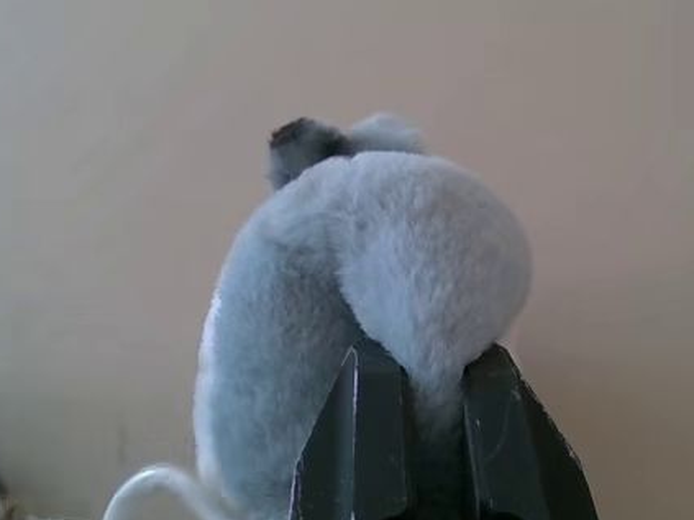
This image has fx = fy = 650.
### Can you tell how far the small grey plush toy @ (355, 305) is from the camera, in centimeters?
Somewhere near 10.7 centimeters.

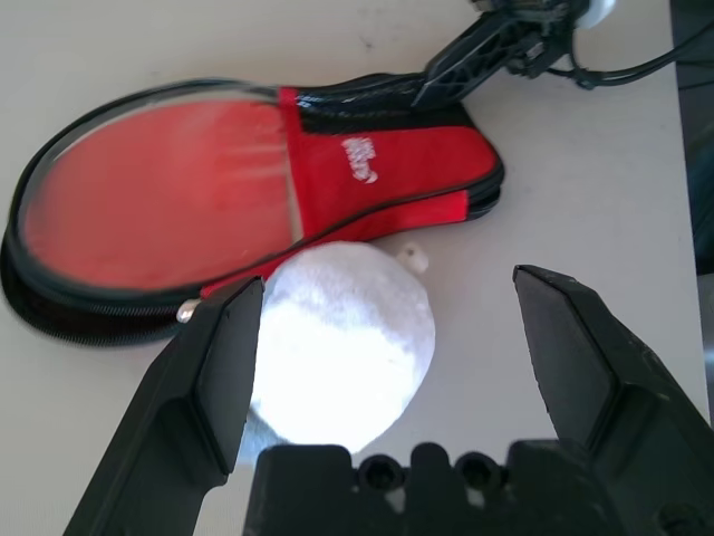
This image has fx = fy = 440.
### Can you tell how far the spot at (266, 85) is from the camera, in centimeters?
Somewhere near 34.0 centimeters.

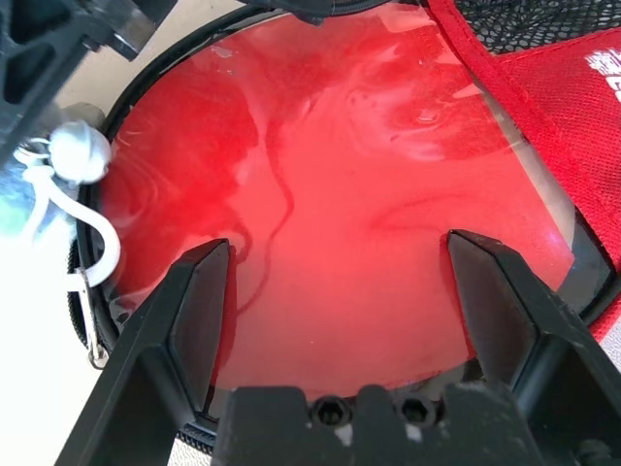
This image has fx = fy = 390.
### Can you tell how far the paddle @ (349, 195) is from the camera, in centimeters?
Somewhere near 14.5 centimeters.

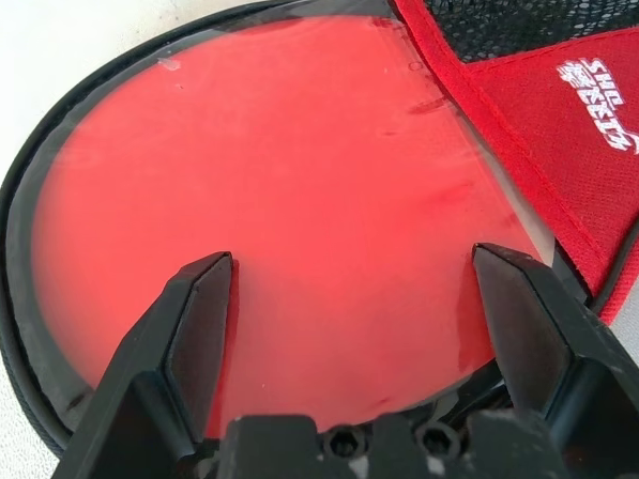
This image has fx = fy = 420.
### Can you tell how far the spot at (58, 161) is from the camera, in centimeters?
Somewhere near 14.7 centimeters.

